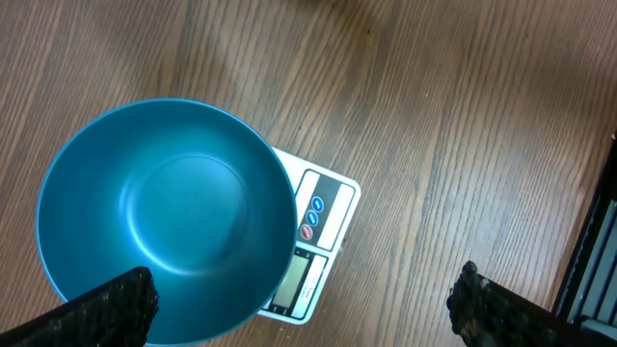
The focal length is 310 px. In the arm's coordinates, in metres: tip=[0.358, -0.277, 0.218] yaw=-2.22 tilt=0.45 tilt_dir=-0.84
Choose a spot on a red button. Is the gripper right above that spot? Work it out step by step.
Red button: at (305, 230)
Going straight down, the gripper lands at: (291, 220)
Gap right in the image ≈ 0.016 m
Gap up in the image ≈ -0.024 m
Image right, in the arm's axes = (cos(yaw), sin(yaw)) = (cos(-2.22), sin(-2.22)) = (-0.605, -0.797)
Image up, in the arm's axes = (-sin(yaw), cos(yaw)) = (0.797, -0.605)
Move = gap right × image right + gap up × image up = 0.016 × (-0.605, -0.797) + (-0.024) × (0.797, -0.605) = (-0.029, 0.002) m
Target = tip + move = (0.358, -0.277) + (-0.029, 0.002) = (0.329, -0.275) m
Length of the move = √((-0.029)² + 0.002²) = 0.029 m
Lined up (within 0.02 m)? 0.029 ≥ 0.02, so no
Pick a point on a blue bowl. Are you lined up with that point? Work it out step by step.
Blue bowl: at (166, 197)
Going straight down, the gripper lands at: (291, 220)
Gap right in the image ≈ -0.105 m
Gap up in the image ≈ 0.011 m
Image right, in the arm's axes = (cos(yaw), sin(yaw)) = (cos(-2.22), sin(-2.22)) = (-0.605, -0.797)
Image up, in the arm's axes = (-sin(yaw), cos(yaw)) = (0.797, -0.605)
Move = gap right × image right + gap up × image up = -0.105 × (-0.605, -0.797) + 0.011 × (0.797, -0.605) = (0.072, 0.077) m
Target = tip + move = (0.358, -0.277) + (0.072, 0.077) = (0.430, -0.200) m
Length of the move = √(0.072² + 0.077²) = 0.105 m
Lined up (within 0.02 m)? 0.105 ≥ 0.02, so no
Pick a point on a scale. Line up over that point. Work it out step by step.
Scale: at (326, 192)
Going straight down, the gripper lands at: (291, 220)
Gap right in the image ≈ 0.036 m
Gap up in the image ≈ 0.014 m
Image right, in the arm's axes = (cos(yaw), sin(yaw)) = (cos(-2.22), sin(-2.22)) = (-0.605, -0.797)
Image up, in the arm's axes = (-sin(yaw), cos(yaw)) = (0.797, -0.605)
Move = gap right × image right + gap up × image up = 0.036 × (-0.605, -0.797) + 0.014 × (0.797, -0.605) = (-0.011, -0.037) m
Target = tip + move = (0.358, -0.277) + (-0.011, -0.037) = (0.347, -0.314) m
Length of the move = √((-0.011)² + (-0.037)²) = 0.039 m
Already lined up (within 0.02 m)? 0.039 ≥ 0.02, so no
